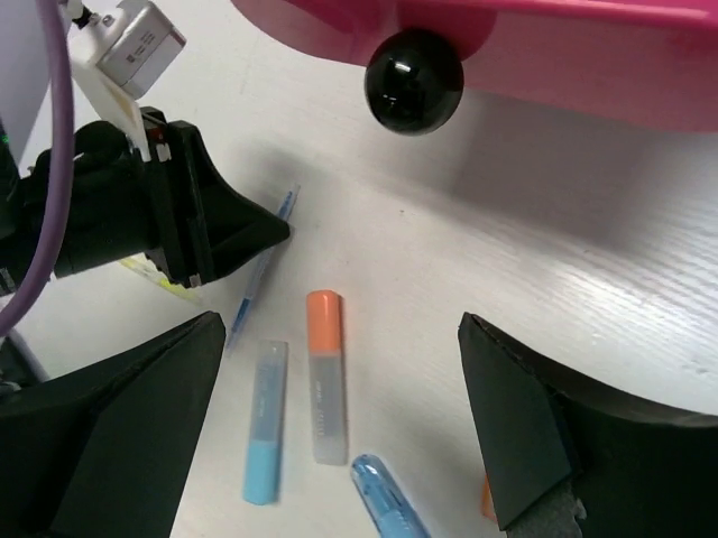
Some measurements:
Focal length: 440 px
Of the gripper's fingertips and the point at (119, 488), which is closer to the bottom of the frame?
the point at (119, 488)
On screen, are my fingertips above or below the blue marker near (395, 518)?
above
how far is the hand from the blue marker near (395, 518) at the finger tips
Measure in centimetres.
around 18.0 cm
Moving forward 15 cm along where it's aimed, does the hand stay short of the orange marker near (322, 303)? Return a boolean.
false
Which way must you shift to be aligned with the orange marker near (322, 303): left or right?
left
